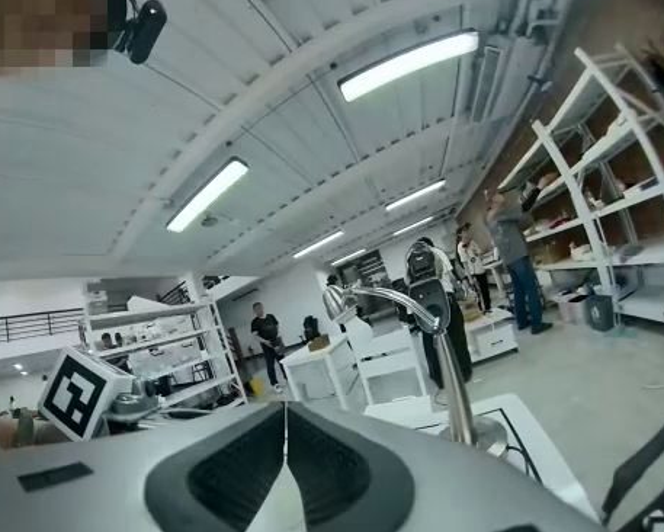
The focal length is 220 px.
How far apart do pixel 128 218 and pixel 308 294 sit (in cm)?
364.1

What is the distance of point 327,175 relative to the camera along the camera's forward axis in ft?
10.568

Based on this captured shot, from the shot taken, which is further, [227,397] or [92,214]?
[227,397]

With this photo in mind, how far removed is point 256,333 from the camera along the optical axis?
3.402 metres

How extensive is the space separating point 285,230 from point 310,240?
2.725 feet

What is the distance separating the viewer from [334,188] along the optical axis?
3387 mm

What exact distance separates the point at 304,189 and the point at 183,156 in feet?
6.292

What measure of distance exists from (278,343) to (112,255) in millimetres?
2955

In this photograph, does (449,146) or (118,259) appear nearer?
(118,259)

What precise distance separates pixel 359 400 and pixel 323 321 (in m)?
2.473

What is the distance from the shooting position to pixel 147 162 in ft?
4.999

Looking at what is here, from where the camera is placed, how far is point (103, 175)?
130.4cm

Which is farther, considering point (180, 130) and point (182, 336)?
point (182, 336)

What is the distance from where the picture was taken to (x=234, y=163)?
1715 millimetres

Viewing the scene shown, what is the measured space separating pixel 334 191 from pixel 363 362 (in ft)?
9.106

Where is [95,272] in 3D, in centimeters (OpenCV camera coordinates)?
(-336.4, -3.2, 204.9)

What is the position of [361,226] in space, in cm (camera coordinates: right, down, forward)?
(67.0, -91.6, 509.9)

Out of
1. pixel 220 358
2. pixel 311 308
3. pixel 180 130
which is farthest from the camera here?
pixel 311 308

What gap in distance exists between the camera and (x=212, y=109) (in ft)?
4.851

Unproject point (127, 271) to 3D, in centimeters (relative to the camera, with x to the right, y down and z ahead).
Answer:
(-317.2, -2.2, 252.5)

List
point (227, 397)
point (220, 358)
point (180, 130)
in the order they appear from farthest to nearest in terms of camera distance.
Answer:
point (220, 358) > point (227, 397) > point (180, 130)

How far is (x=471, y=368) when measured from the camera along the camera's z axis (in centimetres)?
193.7

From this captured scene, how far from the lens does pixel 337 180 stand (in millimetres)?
3308
